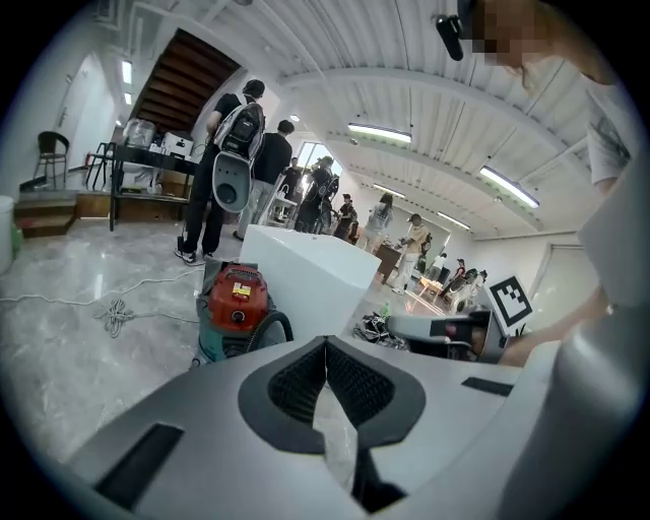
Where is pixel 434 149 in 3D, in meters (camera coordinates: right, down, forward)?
(2.097, -2.146, 2.158)

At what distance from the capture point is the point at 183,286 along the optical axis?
85.1cm

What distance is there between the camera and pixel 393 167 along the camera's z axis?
366.7 centimetres

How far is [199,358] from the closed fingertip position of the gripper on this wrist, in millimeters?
715

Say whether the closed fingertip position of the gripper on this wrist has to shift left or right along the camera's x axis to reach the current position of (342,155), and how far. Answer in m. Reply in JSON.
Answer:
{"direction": "right", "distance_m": 0.610}

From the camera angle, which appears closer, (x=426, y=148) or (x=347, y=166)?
(x=426, y=148)

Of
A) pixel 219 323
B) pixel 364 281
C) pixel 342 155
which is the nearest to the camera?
pixel 219 323

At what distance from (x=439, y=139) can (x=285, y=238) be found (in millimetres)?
3092

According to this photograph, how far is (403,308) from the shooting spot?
7.555 feet

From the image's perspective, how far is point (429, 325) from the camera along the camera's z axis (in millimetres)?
147

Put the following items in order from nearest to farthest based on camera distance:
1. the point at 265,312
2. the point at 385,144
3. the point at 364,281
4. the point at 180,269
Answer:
the point at 265,312 → the point at 364,281 → the point at 180,269 → the point at 385,144

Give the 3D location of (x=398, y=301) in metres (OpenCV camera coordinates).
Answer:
(1.328, 0.685, 2.532)

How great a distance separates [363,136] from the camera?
2.925 meters

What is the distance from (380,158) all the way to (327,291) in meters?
4.419

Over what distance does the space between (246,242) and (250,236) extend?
0.160 ft

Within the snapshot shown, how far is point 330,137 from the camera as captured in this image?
335.5 cm

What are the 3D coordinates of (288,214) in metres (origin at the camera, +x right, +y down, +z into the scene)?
(-0.803, -1.108, 3.433)

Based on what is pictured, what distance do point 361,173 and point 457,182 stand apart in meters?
3.081

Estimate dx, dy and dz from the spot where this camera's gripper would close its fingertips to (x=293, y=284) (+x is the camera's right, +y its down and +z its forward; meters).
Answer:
(-0.156, 0.055, 0.622)

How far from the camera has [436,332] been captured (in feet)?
0.458

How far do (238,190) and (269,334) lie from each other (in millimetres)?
1065

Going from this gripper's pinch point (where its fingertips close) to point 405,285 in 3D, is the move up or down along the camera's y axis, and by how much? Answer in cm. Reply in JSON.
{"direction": "down", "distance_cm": 43.4}

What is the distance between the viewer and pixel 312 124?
2863mm

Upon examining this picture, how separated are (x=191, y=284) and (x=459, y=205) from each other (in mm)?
5935

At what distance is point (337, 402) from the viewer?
24.76 inches

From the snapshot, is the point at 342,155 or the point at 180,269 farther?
the point at 342,155

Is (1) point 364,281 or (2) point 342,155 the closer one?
(1) point 364,281
